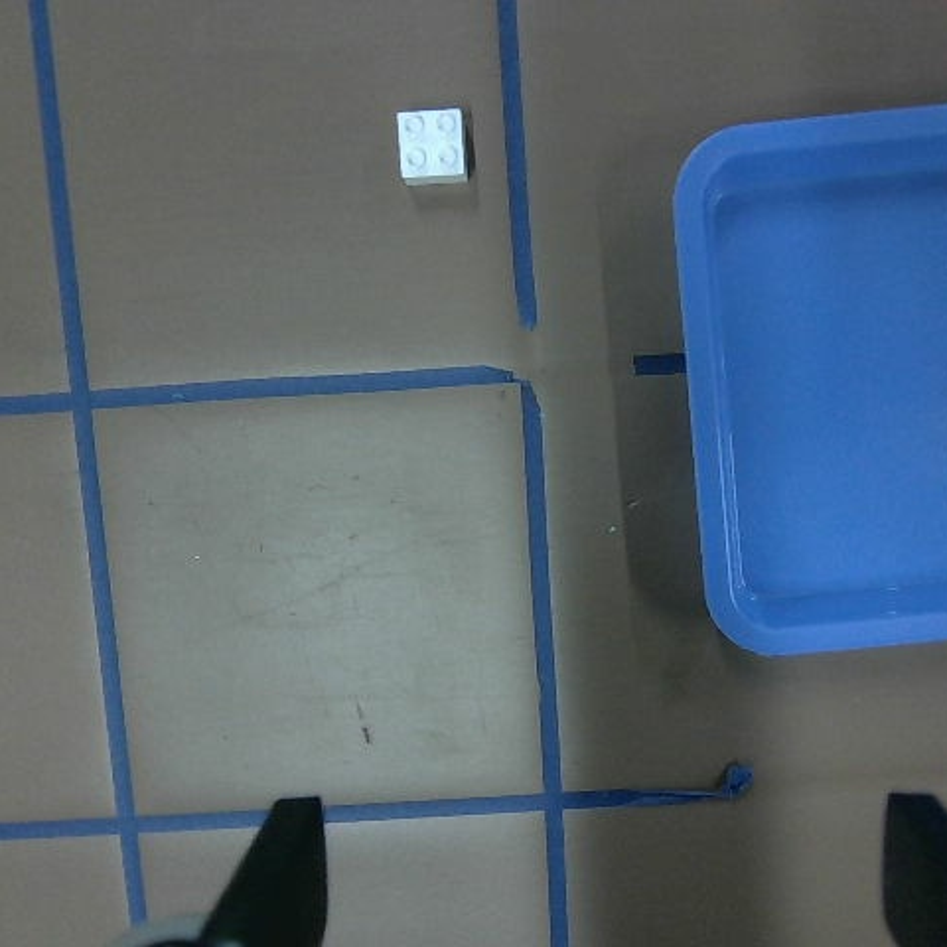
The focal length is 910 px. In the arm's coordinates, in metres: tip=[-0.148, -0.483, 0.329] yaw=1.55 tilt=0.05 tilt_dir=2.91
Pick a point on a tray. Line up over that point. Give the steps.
Tray: pixel (928, 373)
Going straight down, the gripper lands at: (559, 542)
Offset right in the image ≈ 0.198 m
Offset up in the image ≈ 0.087 m
Image right, in the arm's axes = (cos(yaw), sin(yaw)) = (cos(1.55), sin(1.55)) = (0.021, 1.000)
Image up, in the arm's axes = (-sin(yaw), cos(yaw)) = (-1.000, 0.021)
Move = offset right × image right + offset up × image up = 0.198 × (0.021, 1.000) + 0.087 × (-1.000, 0.021) = (-0.083, 0.200) m
Target = tip + move = (-0.148, -0.483) + (-0.083, 0.200) = (-0.231, -0.283) m
Distance to move = √((-0.083)² + 0.200²) = 0.217 m
Lined up before the move (within 0.02 m)? 0.217 ≥ 0.02, so no
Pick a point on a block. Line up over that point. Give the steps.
Block: pixel (433, 143)
Going straight down, the gripper lands at: (559, 542)
Offset right in the image ≈ -0.060 m
Offset up in the image ≈ 0.207 m
Image right, in the arm's axes = (cos(yaw), sin(yaw)) = (cos(1.55), sin(1.55)) = (0.021, 1.000)
Image up, in the arm's axes = (-sin(yaw), cos(yaw)) = (-1.000, 0.021)
Move = offset right × image right + offset up × image up = -0.060 × (0.021, 1.000) + 0.207 × (-1.000, 0.021) = (-0.208, -0.056) m
Target = tip + move = (-0.148, -0.483) + (-0.208, -0.056) = (-0.356, -0.539) m
Distance to move = √((-0.208)² + (-0.056)²) = 0.215 m
Lined up before the move (within 0.02 m)? 0.215 ≥ 0.02, so no
